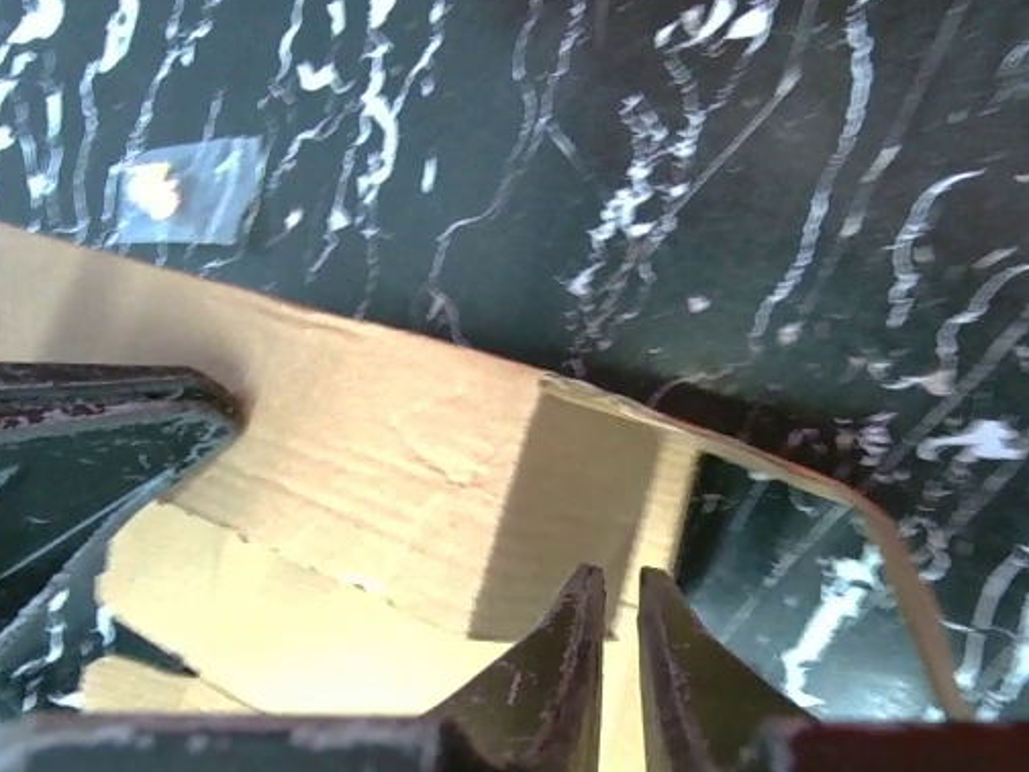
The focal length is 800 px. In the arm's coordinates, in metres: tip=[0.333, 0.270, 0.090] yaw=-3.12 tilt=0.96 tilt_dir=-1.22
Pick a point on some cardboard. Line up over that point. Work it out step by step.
Cardboard: at (413, 489)
Going straight down, the gripper lands at: (743, 560)
Gap right in the image ≈ -0.034 m
Gap up in the image ≈ 0.019 m
Image right, in the arm's axes = (cos(yaw), sin(yaw)) = (cos(-3.12), sin(-3.12)) = (-1.000, -0.022)
Image up, in the arm's axes = (-sin(yaw), cos(yaw)) = (0.022, -1.000)
Move = gap right × image right + gap up × image up = -0.034 × (-1.000, -0.022) + 0.019 × (0.022, -1.000) = (0.034, -0.018) m
Target = tip + move = (0.333, 0.270) + (0.034, -0.018) = (0.367, 0.252) m
Length of the move = √(0.034² + (-0.018)²) = 0.038 m
Lined up to begin with (within 0.02 m)? 0.038 ≥ 0.02, so no
